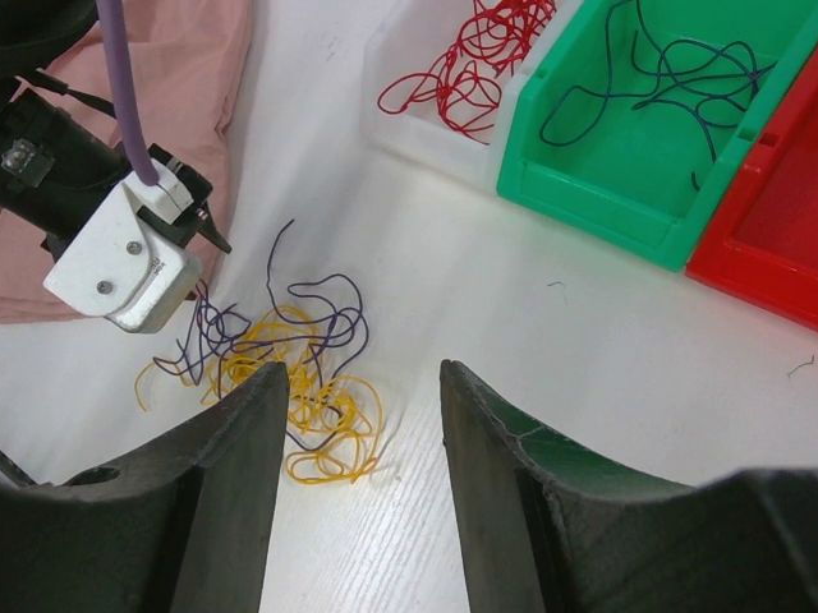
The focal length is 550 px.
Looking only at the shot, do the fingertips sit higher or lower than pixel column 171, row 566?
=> In the shot, the fingertips appear higher than pixel column 171, row 566.
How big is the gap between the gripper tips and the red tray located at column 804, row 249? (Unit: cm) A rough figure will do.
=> The red tray located at column 804, row 249 is 30 cm away.
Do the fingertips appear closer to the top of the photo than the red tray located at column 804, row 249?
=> No.
